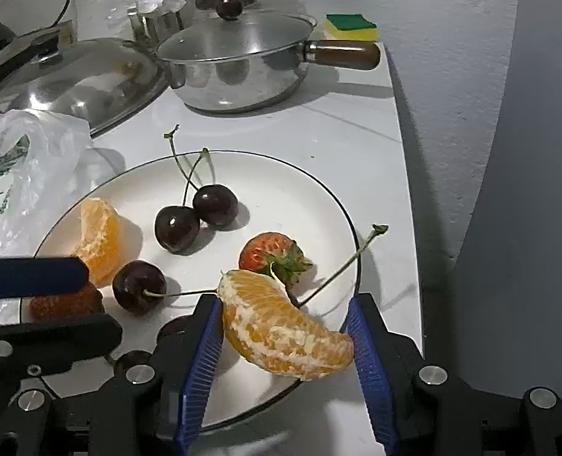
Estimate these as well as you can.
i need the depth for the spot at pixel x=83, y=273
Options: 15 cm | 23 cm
15 cm

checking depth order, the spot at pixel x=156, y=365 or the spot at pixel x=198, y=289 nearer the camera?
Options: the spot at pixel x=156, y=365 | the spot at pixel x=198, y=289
the spot at pixel x=156, y=365

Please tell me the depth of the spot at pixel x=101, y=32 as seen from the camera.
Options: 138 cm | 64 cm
64 cm

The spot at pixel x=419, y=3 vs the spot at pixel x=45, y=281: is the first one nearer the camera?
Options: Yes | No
No

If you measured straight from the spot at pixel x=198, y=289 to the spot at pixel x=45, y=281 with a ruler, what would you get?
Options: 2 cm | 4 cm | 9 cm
9 cm

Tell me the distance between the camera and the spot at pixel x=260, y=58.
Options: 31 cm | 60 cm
31 cm

